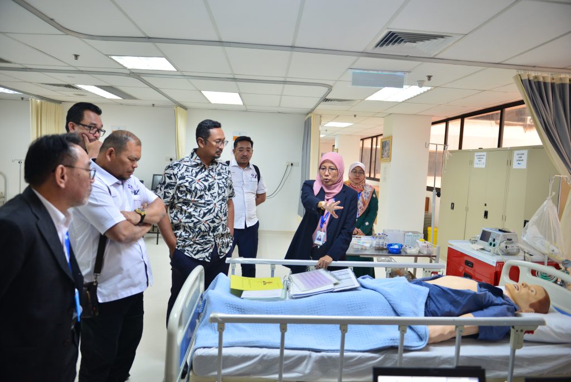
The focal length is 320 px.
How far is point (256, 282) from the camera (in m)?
1.971
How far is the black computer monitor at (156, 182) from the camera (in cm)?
689.8
